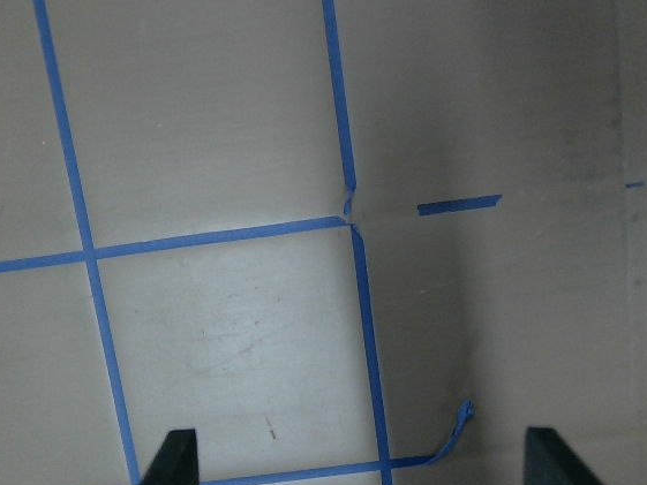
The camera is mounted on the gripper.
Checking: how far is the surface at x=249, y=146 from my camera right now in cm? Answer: 46.7
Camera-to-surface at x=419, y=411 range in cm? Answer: 50.6
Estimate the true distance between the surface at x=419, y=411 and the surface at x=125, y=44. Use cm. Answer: 42.3
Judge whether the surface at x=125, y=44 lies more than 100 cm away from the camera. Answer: no
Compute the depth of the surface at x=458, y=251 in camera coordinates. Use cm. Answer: 48.0
